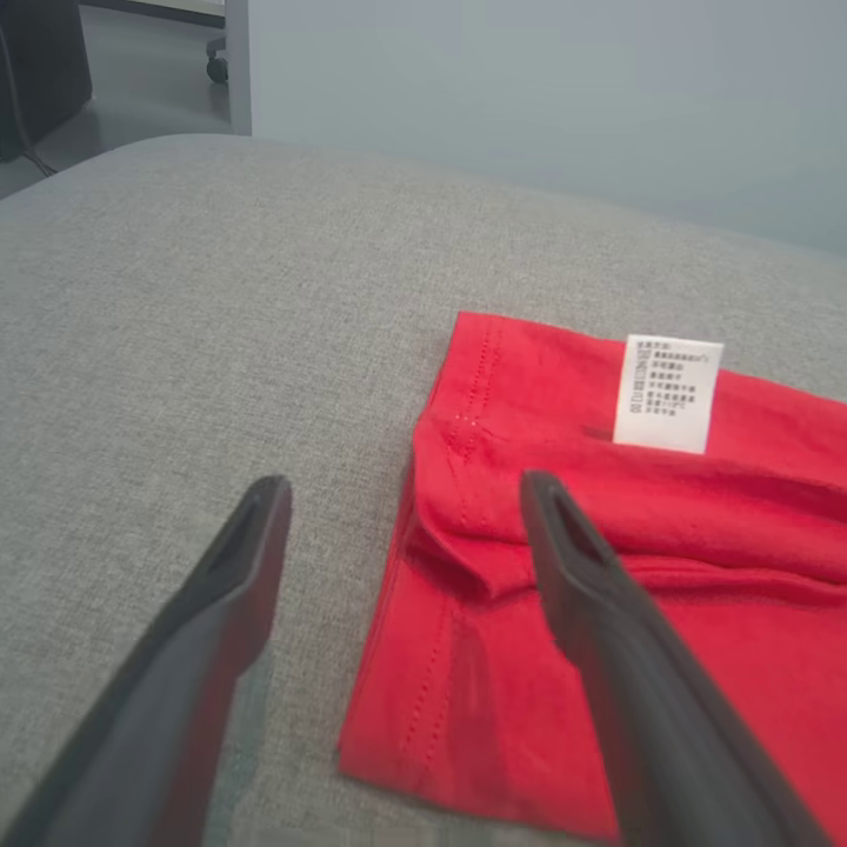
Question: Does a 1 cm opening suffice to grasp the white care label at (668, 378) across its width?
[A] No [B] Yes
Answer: [A] No

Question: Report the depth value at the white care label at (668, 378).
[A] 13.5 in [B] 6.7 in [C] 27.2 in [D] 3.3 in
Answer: [B] 6.7 in

